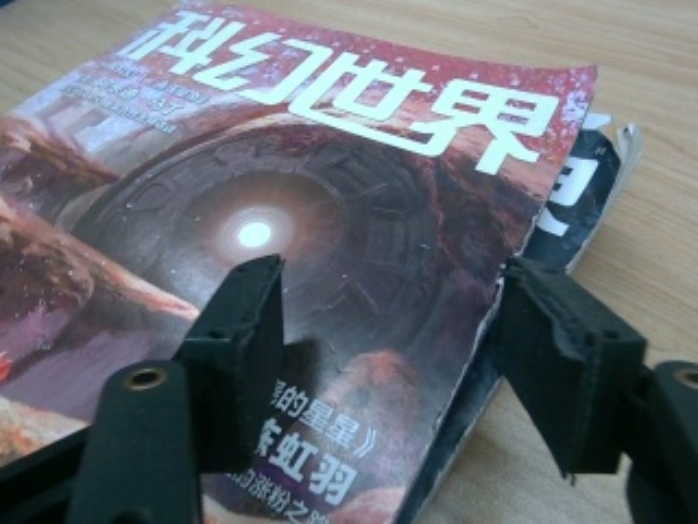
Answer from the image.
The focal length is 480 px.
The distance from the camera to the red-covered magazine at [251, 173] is 145 millimetres.
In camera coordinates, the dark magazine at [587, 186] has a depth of 133 millimetres.
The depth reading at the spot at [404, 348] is 105 millimetres.
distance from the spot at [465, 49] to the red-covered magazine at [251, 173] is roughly 146 millimetres
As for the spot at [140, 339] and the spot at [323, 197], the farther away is the spot at [323, 197].
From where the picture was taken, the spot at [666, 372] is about 64 millimetres away.
